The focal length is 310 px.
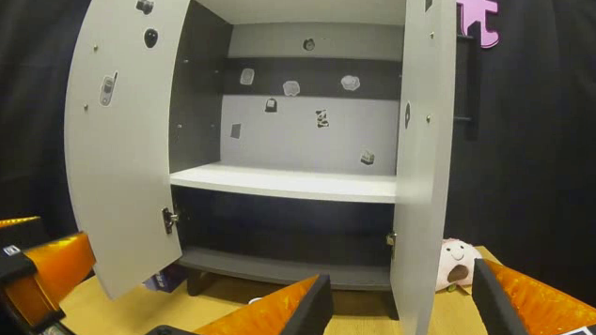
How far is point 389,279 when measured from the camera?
0.553m

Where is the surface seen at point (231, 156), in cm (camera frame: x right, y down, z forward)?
(-19.7, -3.4, 87.1)

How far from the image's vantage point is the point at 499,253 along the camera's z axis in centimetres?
91.7

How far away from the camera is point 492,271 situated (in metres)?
0.112

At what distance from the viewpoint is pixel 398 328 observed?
0.534 metres

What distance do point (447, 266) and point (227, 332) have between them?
2.305 ft

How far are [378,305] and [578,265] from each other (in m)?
0.813

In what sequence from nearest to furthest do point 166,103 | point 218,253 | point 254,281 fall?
point 166,103, point 218,253, point 254,281

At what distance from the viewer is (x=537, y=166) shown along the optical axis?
839mm

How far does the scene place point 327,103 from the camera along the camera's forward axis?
31.59 inches

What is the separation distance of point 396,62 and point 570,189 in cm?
84.1

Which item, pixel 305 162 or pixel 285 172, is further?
pixel 305 162

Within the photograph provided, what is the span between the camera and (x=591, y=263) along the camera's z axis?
62.8cm

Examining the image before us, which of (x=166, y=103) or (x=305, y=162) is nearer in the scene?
(x=166, y=103)

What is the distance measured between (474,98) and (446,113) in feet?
2.670

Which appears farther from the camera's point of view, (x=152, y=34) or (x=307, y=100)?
(x=307, y=100)

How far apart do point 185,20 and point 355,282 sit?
709 mm

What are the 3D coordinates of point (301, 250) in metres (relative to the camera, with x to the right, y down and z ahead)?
(-0.001, 0.227, 0.712)

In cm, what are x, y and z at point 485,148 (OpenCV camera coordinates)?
(64.1, -6.7, 88.5)

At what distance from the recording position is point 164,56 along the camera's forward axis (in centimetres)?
49.8

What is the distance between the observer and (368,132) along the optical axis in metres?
0.798

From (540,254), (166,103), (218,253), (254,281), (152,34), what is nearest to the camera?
(152,34)

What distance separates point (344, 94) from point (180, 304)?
0.757 meters
